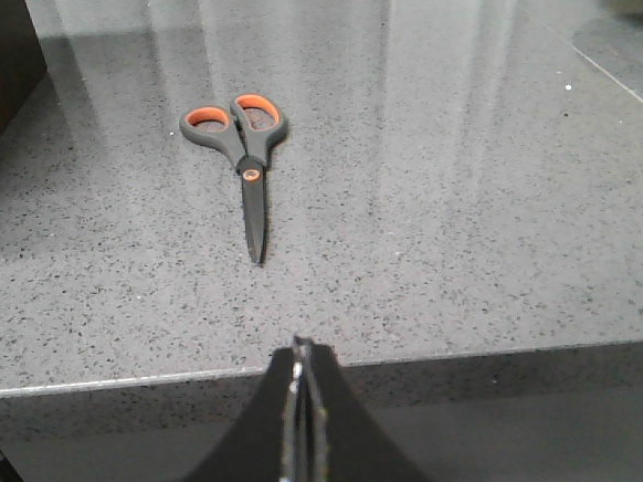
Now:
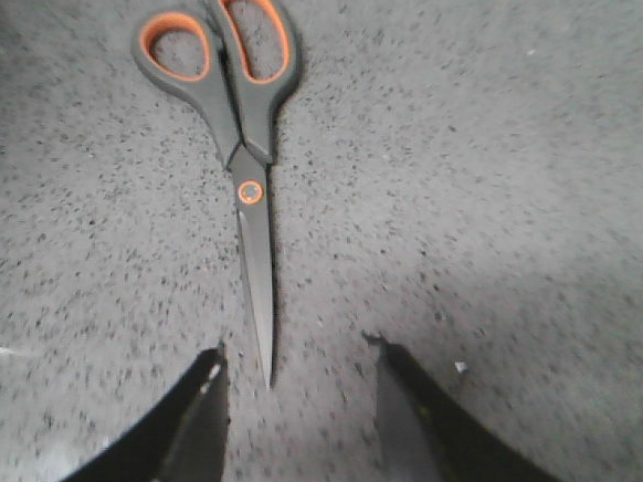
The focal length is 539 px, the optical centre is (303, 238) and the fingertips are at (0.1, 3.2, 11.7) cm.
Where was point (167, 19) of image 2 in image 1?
[202, 110]
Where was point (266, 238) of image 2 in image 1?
[261, 195]
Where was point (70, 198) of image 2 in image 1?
[130, 190]
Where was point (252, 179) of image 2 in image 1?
[253, 169]
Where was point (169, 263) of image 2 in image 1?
[194, 215]
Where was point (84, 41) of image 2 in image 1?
[149, 128]
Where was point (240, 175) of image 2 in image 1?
[245, 168]
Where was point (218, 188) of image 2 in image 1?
[230, 182]
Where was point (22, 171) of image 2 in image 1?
[100, 180]
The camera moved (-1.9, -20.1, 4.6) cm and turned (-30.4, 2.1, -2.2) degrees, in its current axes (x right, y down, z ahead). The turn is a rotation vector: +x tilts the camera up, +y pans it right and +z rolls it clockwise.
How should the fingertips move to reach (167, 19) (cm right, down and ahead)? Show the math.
In image 1: (202, 110)
Lens distortion: small
Corrected for the turn = (202, 110) rotated by (30.4, -2.1, 2.2) degrees = (155, -288)
Parallax in y = -288 - 19 = -307 px
Pixels from centre = -288 - 238 = -526 px
Depth = (focal length * move down - pixels from centre * move ahead) / parallax = (539 * (-20.1) - (-526) * 4.6) / (-307) = (-10833.9 - (-2419.6)) / (-307) = -8414.3 / (-307) = 27.4 cm
Right of the camera = (x - centre x) * depth / focal length = (167 - 303) * 27.4 / 539 = -6.9 cm
Down from the camera = (y - centre y) * depth / focal length = (19 - 238) * 27.4 / 539 = -11.1 cm
Offset = (right, down, depth) - fingertips = (-6.9, -11.1, 27.4) - (0.1, 3.2, 11.7) = (-7.0, -14.3, 15.7) cm
If I closed now, would that point be between the fingertips? no
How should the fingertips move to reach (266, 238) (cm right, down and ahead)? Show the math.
In image 1: (261, 195)
Lens distortion: small
Corrected for the turn = (261, 195) rotated by (30.4, -2.1, 2.2) degrees = (238, -142)
Parallax in y = -142 - 238 = -380 px
Pixels from centre = -142 - 238 = -380 px
Depth = (focal length * move down - pixels from centre * move ahead) / parallax = (539 * (-20.1) - (-380) * 4.6) / (-380) = (-10833.9 - (-1748)) / (-380) = -9085.9 / (-380) = 23.9 cm
Right of the camera = (x - centre x) * depth / focal length = (266 - 303) * 23.9 / 539 = -1.6 cm
Down from the camera = (y - centre y) * depth / focal length = (238 - 238) * 23.9 / 539 = 0.0 cm
Offset = (right, down, depth) - fingertips = (-1.6, 0.0, 23.9) - (0.1, 3.2, 11.7) = (-1.7, -3.2, 12.2) cm
If I closed now, would that point be between the fingertips? no
